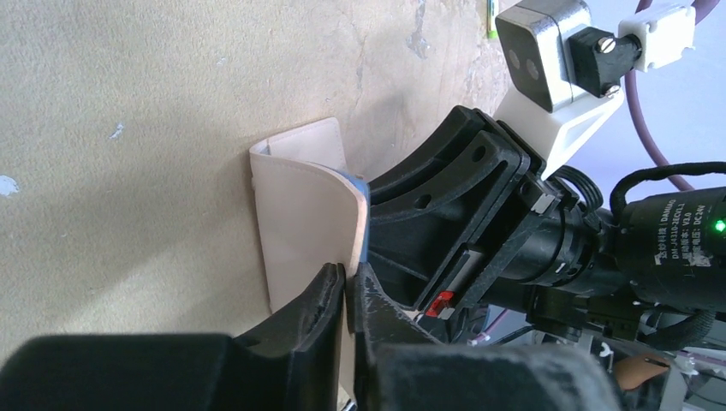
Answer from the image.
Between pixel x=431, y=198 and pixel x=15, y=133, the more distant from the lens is pixel x=431, y=198.
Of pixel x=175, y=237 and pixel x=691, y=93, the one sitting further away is pixel x=691, y=93.
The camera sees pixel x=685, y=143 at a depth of 522 mm.
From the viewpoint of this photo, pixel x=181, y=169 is 157 mm away.
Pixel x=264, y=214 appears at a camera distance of 183 mm.
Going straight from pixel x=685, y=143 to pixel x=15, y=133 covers 700 mm.
